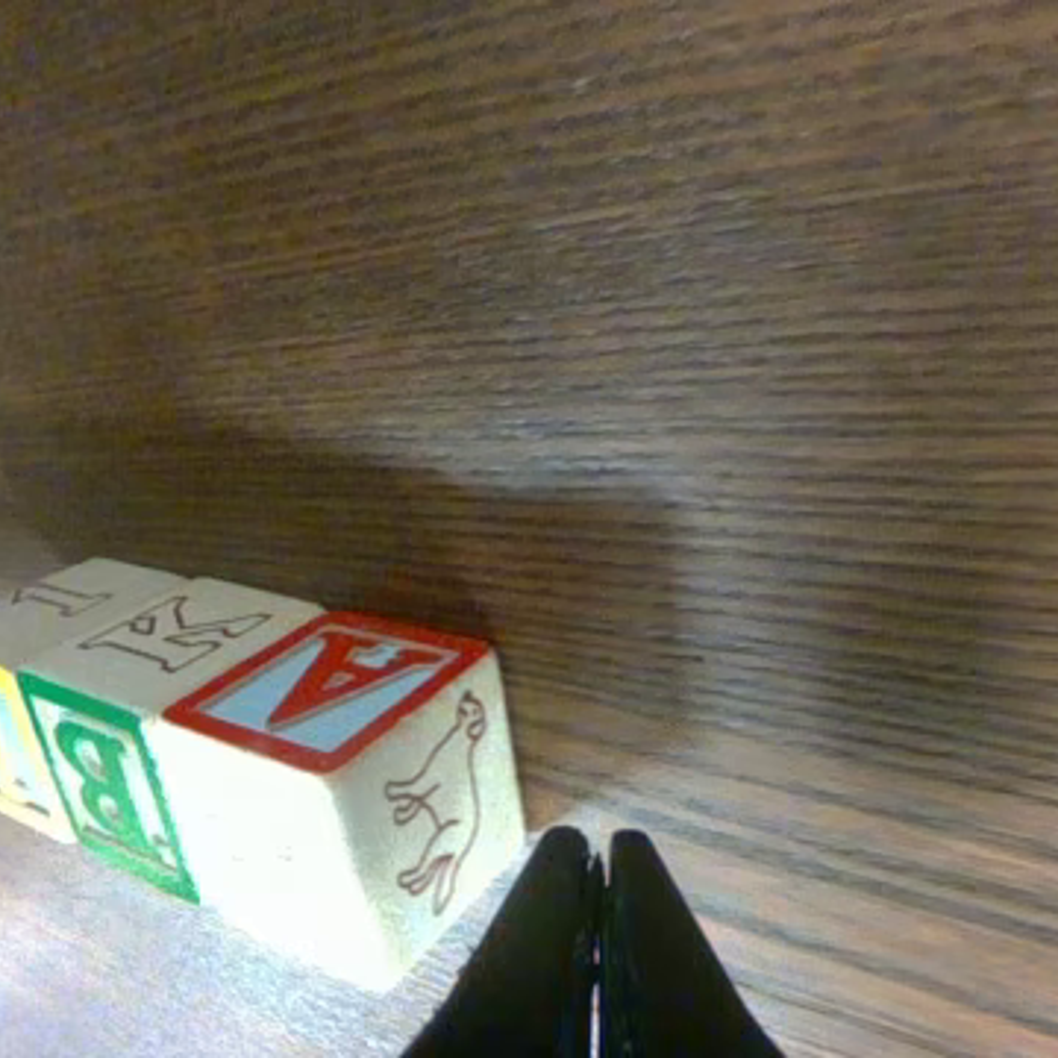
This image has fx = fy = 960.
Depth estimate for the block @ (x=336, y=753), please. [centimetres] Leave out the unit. 10.0
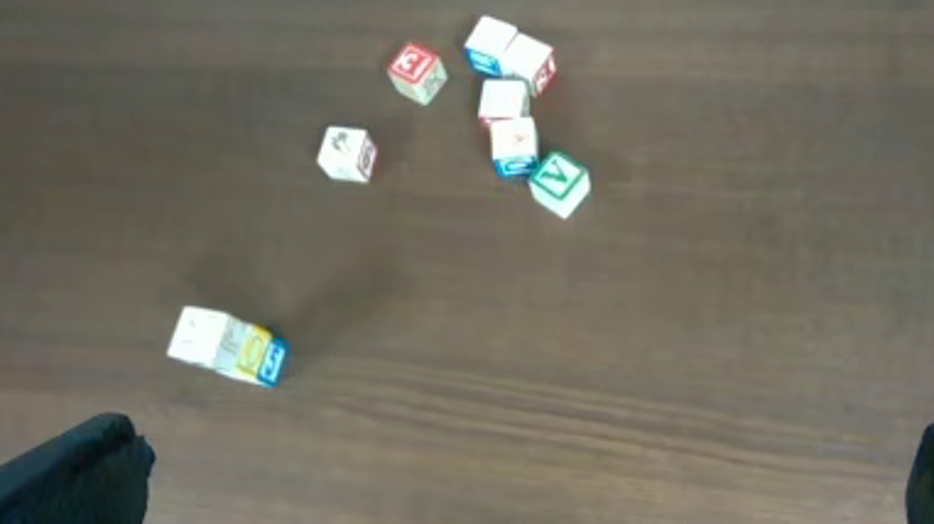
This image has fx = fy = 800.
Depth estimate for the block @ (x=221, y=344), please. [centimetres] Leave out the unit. 46.9
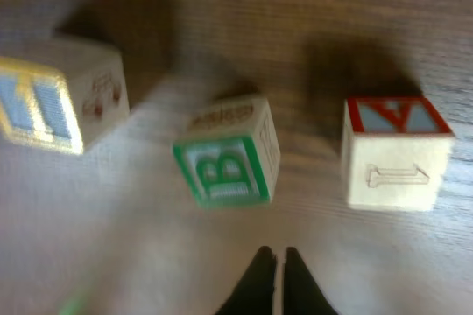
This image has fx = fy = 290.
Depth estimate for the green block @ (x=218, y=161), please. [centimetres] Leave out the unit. 9.8
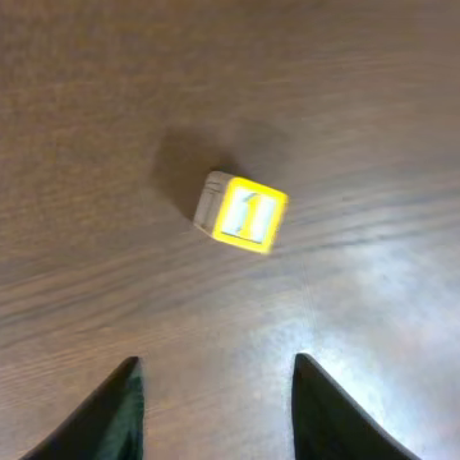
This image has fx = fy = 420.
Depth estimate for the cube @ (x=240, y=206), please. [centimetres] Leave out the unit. 18.7
